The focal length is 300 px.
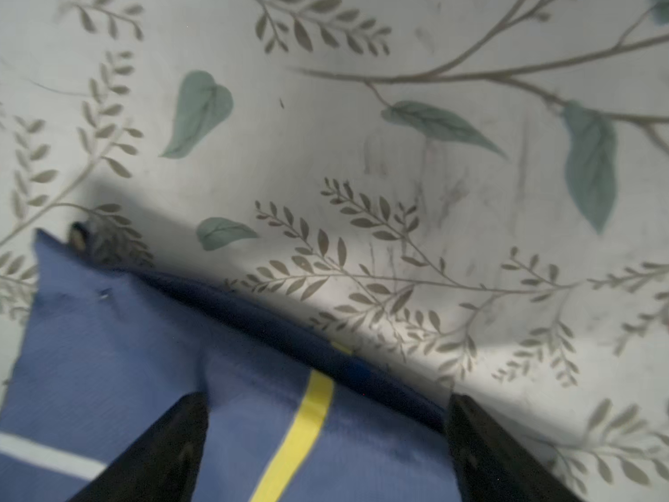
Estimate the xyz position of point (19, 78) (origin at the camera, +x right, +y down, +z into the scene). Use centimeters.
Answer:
(-10.9, -5.5, 9.8)

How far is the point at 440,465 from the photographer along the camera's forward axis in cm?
10.3

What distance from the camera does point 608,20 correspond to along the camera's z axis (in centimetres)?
8.2

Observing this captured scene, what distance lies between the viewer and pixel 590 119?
0.089 m

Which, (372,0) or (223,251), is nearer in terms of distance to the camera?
(372,0)

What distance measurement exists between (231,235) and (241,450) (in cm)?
7.0

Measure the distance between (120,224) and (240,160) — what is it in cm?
5.2

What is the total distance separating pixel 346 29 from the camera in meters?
0.088

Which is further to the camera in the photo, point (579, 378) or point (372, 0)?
point (579, 378)

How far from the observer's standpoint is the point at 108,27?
0.303 ft

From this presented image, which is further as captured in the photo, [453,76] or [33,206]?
[33,206]

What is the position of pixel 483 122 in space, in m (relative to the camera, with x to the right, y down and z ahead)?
(0.045, -0.037, 0.091)

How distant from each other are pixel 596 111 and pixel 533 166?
2.1 cm

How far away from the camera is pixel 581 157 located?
0.300 ft

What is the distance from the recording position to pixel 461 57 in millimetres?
87

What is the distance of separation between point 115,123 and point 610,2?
0.154 metres

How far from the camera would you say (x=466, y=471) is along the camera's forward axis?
0.087 meters

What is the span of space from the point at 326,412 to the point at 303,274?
4.3cm

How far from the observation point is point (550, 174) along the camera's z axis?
9.3 centimetres

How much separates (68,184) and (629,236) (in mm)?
192

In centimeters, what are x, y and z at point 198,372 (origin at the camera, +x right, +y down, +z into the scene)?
(-4.4, 3.7, 9.8)
